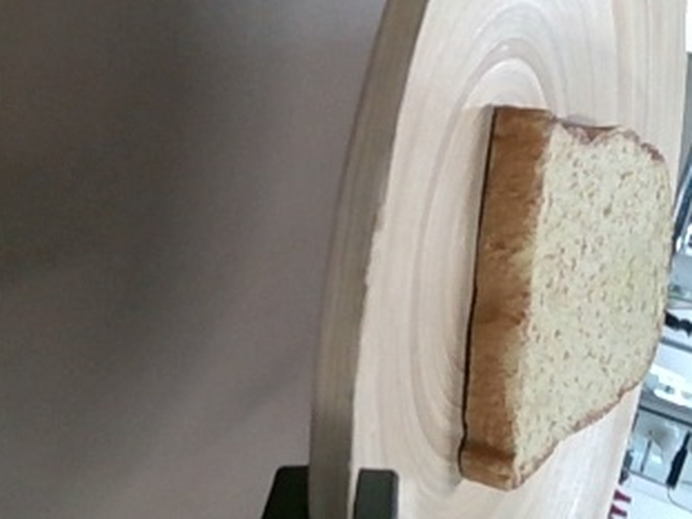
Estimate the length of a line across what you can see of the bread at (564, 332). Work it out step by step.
Real span ≈ 10.6 cm
Endpoints: (551, 453), (587, 128)
Span in the image = √((587 − 551)² + (453 − 128)²) = 327 px
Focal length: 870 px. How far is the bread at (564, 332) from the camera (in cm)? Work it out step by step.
Depth = focal length × real span / span in the image = 870 × 10.6 / 327 = 28.2 cm
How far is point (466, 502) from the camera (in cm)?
26.9
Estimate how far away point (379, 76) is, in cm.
14.8
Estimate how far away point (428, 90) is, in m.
0.218
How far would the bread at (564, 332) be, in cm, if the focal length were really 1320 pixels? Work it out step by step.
Depth = focal length × real span / span in the image = 1320 × 10.6 / 327 = 42.8 cm
